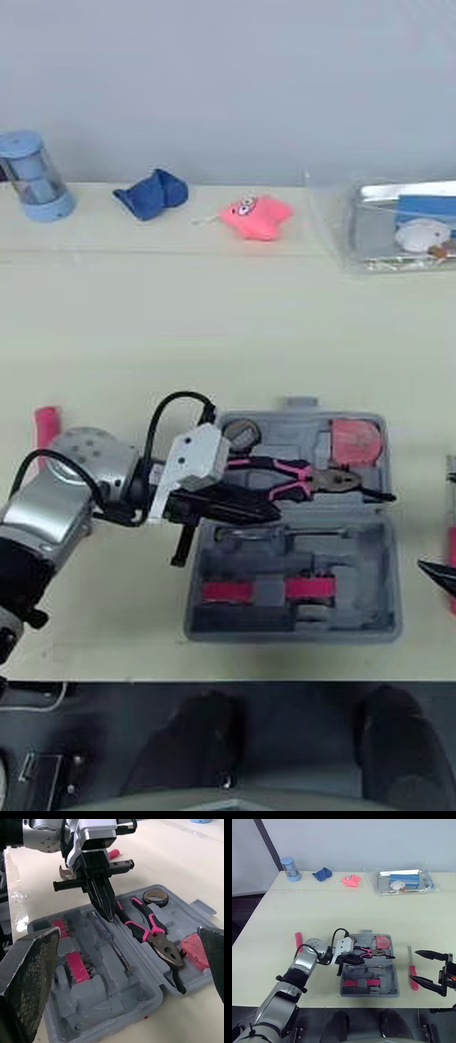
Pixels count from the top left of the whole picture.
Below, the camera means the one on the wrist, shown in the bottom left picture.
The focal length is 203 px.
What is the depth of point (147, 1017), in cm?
20.8
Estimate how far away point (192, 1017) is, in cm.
20.5
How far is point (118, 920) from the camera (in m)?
0.302
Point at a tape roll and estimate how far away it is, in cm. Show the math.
Position in the image: (156, 897)
Opposite edges: (144, 894), (168, 899)
Apparent size = sqrt((168 - 144)^2 + (899 - 894)^2) = 25 px
Physical size ≈ 4.1 cm
Depth = focal length * physical size / apparent size = 203 * 4.1 / 25 = 33.3 cm
